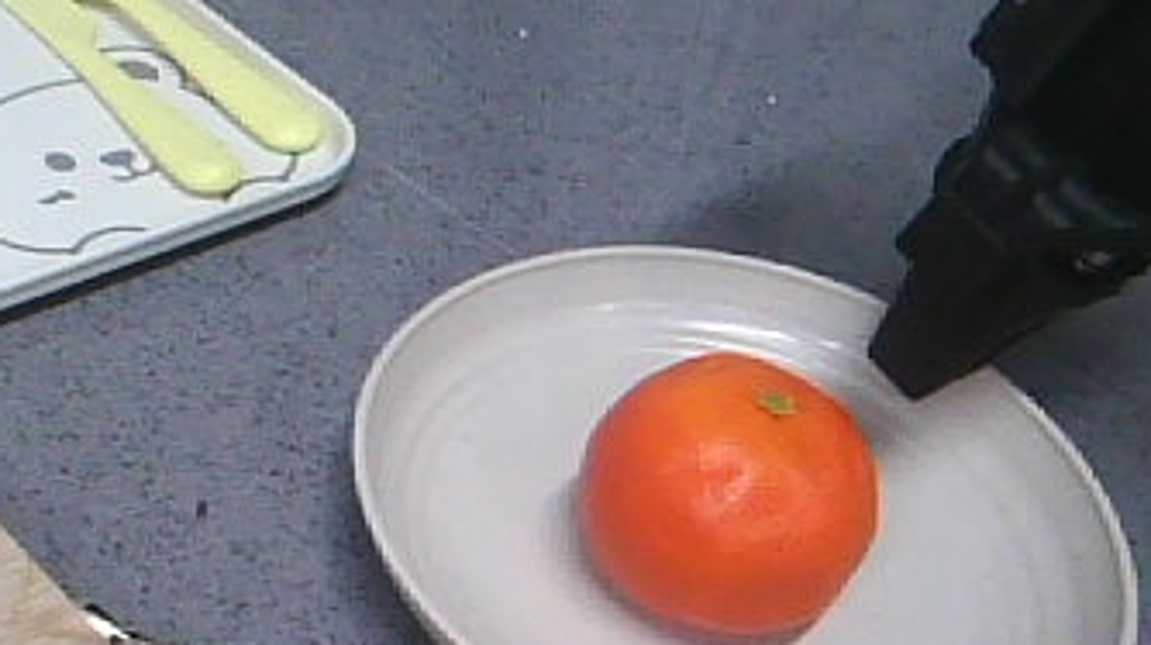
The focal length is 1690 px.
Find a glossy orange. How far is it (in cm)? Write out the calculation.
Location: (725, 484)
Endpoints: (594, 428), (859, 561)
Span in the image = sqrt((859 - 594)**2 + (561 - 428)**2) = 297 px
Actual span ~ 7.2 cm
Distance from the camera = focal length * actual span / span in the image = 1690 * 7.2 / 297 = 41.0 cm
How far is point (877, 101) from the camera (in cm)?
64.4
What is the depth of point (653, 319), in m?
0.504
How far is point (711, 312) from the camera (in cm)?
50.4
